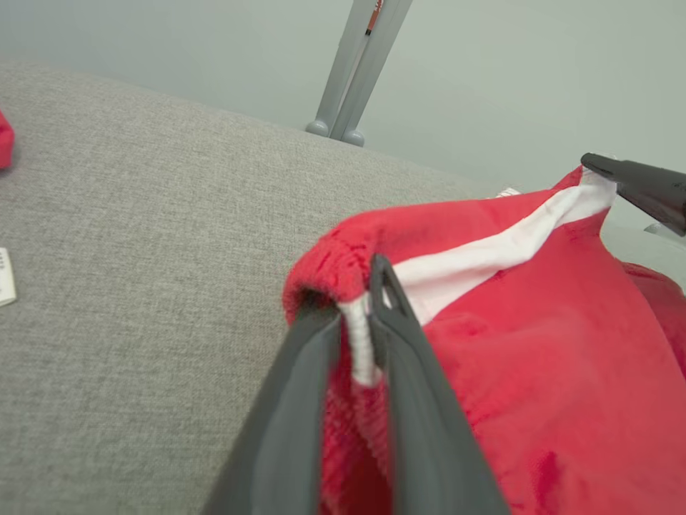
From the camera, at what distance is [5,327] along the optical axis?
11.0cm

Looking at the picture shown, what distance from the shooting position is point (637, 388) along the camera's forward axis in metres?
0.171

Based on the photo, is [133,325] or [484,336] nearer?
[133,325]

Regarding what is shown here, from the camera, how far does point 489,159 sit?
2.282 feet

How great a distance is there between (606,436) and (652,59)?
744mm

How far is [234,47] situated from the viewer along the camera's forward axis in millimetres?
486

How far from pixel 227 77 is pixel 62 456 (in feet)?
1.781

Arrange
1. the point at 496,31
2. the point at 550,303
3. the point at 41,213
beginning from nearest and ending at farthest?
the point at 41,213, the point at 550,303, the point at 496,31

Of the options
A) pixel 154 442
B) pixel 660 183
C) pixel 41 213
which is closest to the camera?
pixel 154 442

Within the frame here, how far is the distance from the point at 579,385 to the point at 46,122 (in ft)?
0.970

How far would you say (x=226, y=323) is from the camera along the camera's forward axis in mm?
139

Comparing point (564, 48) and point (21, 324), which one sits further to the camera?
point (564, 48)

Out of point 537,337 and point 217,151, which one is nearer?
point 537,337

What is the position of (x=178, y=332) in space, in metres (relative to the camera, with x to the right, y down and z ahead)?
(-0.061, 0.028, 0.129)

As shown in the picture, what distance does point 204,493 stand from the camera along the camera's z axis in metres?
0.102

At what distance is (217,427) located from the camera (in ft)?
0.375

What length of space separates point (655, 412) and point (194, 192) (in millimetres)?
255

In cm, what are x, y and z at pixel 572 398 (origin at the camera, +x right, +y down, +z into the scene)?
(9.7, 6.0, 14.6)

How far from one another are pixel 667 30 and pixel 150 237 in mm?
827

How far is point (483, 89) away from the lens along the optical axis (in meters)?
0.582

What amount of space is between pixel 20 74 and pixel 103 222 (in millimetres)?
149

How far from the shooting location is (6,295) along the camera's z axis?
11.4cm

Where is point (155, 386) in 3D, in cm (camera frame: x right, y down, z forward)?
(-6.2, 4.3, 11.6)
